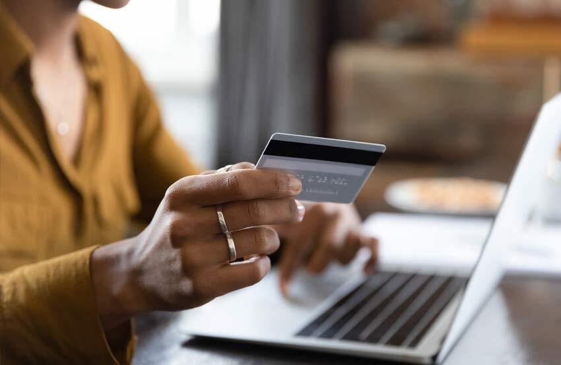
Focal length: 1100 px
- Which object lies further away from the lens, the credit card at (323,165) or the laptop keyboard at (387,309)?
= laptop keyboard
